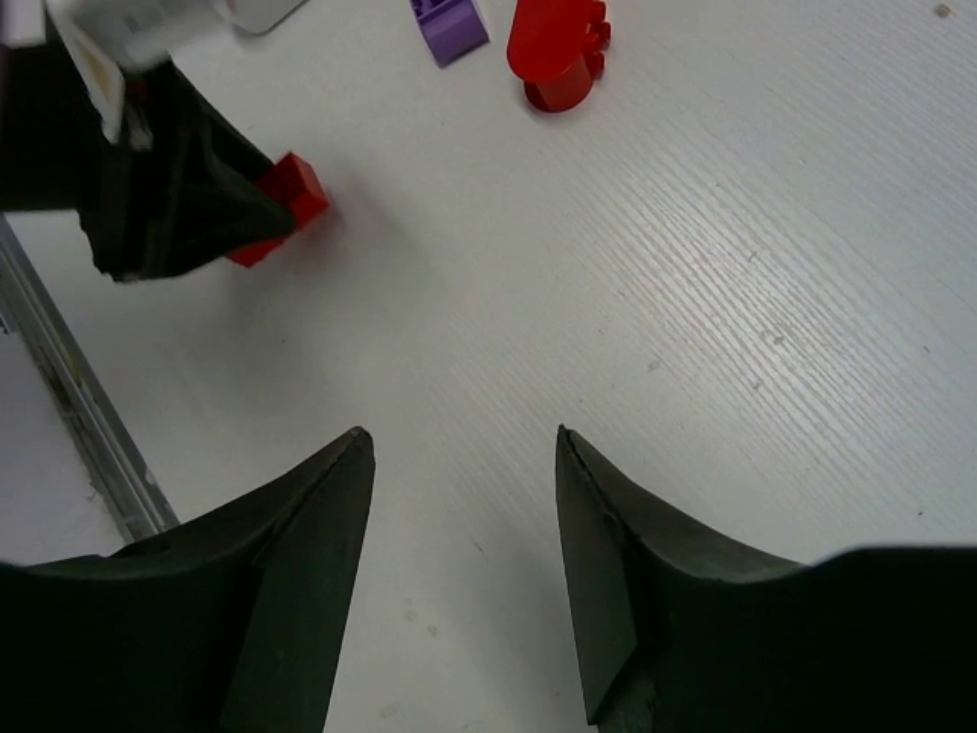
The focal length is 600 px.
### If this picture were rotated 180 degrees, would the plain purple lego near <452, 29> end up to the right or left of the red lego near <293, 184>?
Left

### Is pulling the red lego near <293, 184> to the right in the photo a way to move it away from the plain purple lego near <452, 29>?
No

